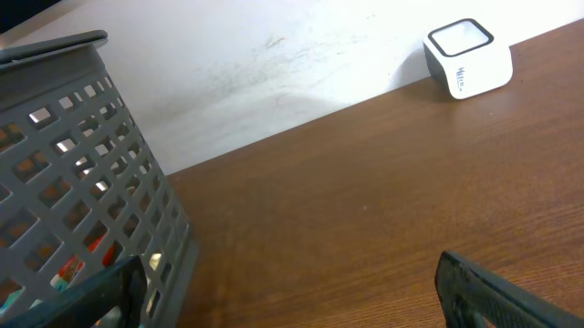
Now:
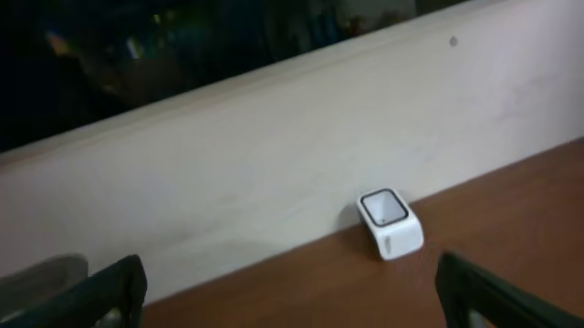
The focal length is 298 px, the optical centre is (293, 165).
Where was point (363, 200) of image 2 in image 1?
[432, 35]
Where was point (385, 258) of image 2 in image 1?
[457, 97]
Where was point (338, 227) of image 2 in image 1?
[401, 83]
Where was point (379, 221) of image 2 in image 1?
[451, 52]
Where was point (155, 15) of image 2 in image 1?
out of view
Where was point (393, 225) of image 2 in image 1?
[470, 52]
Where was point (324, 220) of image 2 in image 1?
[383, 73]
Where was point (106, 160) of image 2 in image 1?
out of view
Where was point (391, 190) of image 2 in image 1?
[471, 20]
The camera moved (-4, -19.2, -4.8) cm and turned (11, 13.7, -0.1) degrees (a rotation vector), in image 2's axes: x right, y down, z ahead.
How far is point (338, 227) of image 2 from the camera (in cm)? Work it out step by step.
Same point in image 1: (401, 83)
Lens distortion: small
Without the rotation = (401, 83) rotated by (-11, -13.7, 0.1) degrees = (323, 145)
Parallax in y = 145 - 227 = -82 px
Pixels from centre = 145 - 165 = -20 px
Depth = (focal length · move down - pixels from centre · move ahead) / parallax = (298 · (-19.2) - (-20) · (-4.8)) / (-82) = (-5721.6 - 96) / (-82) = -5817.6 / (-82) = 70.9 cm
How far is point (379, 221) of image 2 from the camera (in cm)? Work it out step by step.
Same point in image 1: (451, 52)
Lens distortion: small
Without the rotation = (451, 52) rotated by (-11, -13.7, 0.1) degrees = (363, 121)
Parallax in y = 121 - 221 = -100 px
Pixels from centre = 121 - 165 = -44 px
Depth = (focal length · move down - pixels from centre · move ahead) / parallax = (298 · (-19.2) - (-44) · (-4.8)) / (-100) = (-5721.6 - 211.2) / (-100) = -5932.8 / (-100) = 59.3 cm
